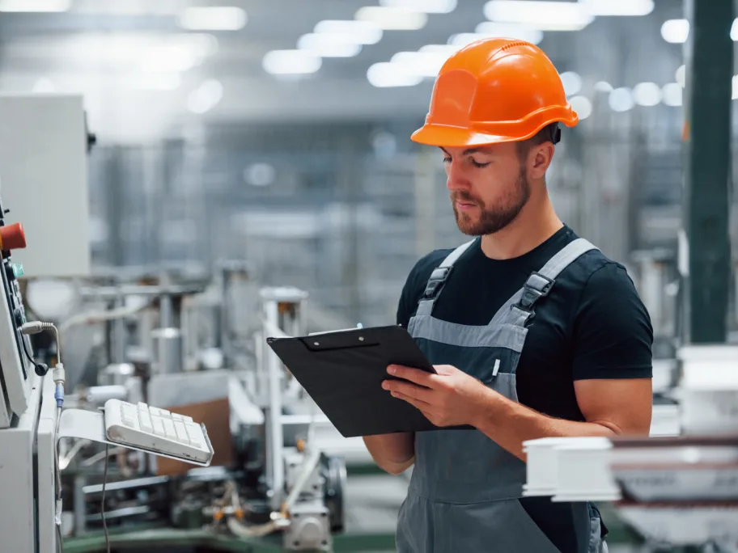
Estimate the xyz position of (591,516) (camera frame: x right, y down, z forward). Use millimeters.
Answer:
(381, 410, 1478)

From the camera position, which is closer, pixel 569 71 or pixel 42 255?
pixel 42 255

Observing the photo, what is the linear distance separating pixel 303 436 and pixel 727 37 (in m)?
2.37

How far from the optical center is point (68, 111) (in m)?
2.62

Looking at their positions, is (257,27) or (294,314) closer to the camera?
(294,314)

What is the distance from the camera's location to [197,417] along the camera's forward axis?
135 inches

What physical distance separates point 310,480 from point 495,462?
2.06 metres

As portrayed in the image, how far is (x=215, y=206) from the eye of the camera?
6.54 meters

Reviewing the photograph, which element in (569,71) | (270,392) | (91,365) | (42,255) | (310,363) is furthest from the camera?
(569,71)

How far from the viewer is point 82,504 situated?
11.5 feet

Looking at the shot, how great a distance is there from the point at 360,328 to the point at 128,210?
222 inches

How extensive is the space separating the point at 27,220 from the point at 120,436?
1.43 m

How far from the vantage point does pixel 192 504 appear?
11.6 ft

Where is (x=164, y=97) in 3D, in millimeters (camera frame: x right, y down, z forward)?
(-1519, -1333, 6444)

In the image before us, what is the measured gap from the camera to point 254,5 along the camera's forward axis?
20.3 feet

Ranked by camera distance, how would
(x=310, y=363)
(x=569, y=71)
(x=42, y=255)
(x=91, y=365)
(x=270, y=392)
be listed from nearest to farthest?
(x=310, y=363), (x=42, y=255), (x=270, y=392), (x=91, y=365), (x=569, y=71)

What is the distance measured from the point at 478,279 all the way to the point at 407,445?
346mm

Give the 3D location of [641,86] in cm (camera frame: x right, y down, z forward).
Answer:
(202, -141, 641)

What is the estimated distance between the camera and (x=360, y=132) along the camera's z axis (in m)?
6.54

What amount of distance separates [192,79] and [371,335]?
5.63 m

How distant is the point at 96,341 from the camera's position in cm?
586

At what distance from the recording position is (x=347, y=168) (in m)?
6.50
